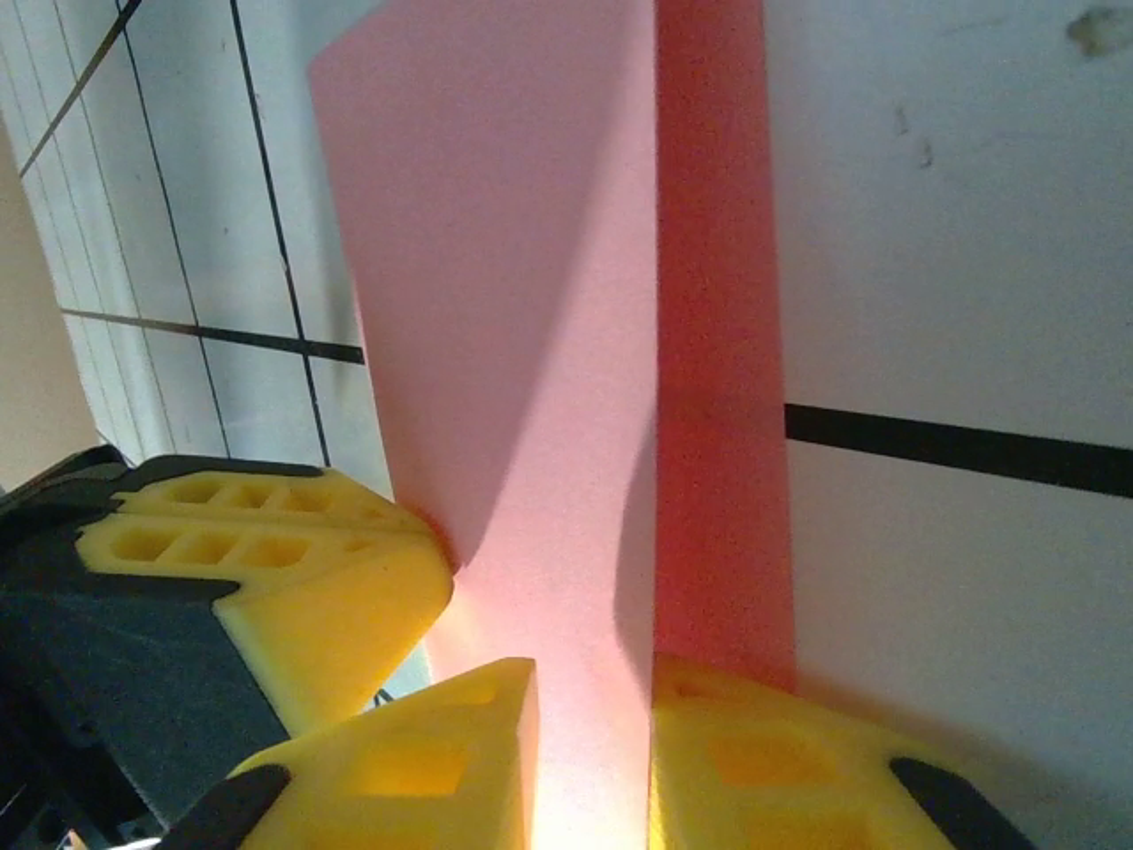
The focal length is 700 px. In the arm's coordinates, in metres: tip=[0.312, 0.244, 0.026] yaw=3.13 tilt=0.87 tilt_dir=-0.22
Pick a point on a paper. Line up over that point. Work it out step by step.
Paper: pixel (514, 266)
Where the gripper would land: (642, 655)
Offset right in the picture ≈ -0.024 m
Offset up in the picture ≈ 0.054 m
Picture right, in the arm's axes = (cos(yaw), sin(yaw)) = (cos(3.13), sin(3.13)) = (-1.000, 0.012)
Picture up, in the arm's axes = (-sin(yaw), cos(yaw)) = (-0.012, -1.000)
Move = offset right * picture right + offset up * picture up = -0.024 * (-1.000, 0.012) + 0.054 * (-0.012, -1.000) = (0.023, -0.054) m
Goal = tip + move = (0.312, 0.244) + (0.023, -0.054) = (0.335, 0.190) m
Distance to move = sqrt(0.023^2 + (-0.054)^2) = 0.059 m
Lined up before the move (within 0.02 m)? 0.059 >= 0.02, so no
